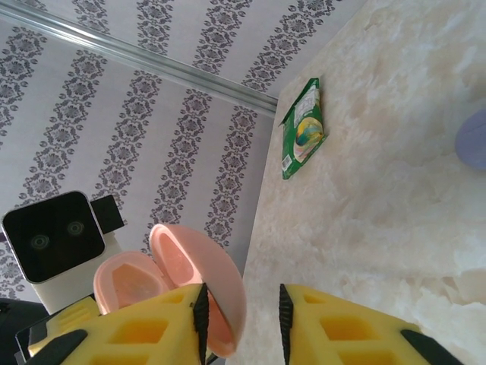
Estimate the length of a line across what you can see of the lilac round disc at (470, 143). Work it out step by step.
True size ≈ 4.0 cm
Edges: (470, 116), (470, 166)
Apparent size = 166 − 116 = 50 px
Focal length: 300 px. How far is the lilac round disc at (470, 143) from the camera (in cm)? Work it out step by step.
Depth = focal length × true size ÷ apparent size = 300 × 4.0 ÷ 50 = 24.0 cm
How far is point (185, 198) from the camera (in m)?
0.736
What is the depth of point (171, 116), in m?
0.757
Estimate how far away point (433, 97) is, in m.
0.300
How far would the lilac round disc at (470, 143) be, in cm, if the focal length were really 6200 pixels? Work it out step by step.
Depth = focal length × true size ÷ apparent size = 6200 × 4.0 ÷ 50 = 496.0 cm
